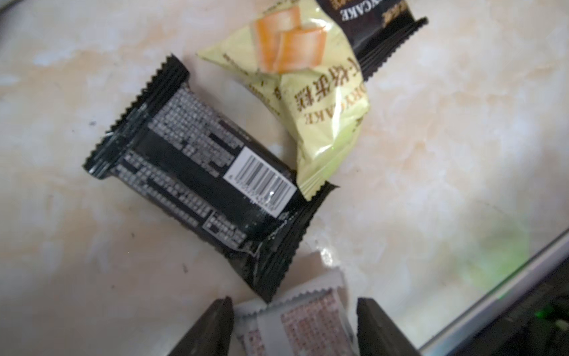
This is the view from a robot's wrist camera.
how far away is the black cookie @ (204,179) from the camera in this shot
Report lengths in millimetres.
90
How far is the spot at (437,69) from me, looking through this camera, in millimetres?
126
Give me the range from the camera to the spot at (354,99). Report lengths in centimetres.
8.4
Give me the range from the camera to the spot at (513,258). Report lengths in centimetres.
12.3
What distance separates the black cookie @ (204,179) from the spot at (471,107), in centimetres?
15.0
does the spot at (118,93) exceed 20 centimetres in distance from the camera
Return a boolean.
false
